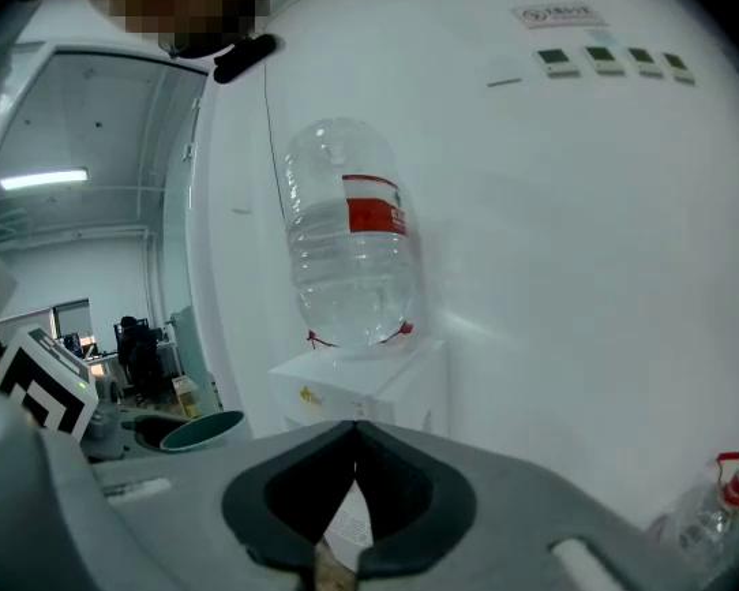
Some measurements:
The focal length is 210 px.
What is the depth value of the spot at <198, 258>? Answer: 0.649 meters
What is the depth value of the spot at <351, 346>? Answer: 0.370 meters
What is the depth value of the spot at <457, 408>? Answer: 0.445 meters
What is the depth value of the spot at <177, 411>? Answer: 1.612 meters
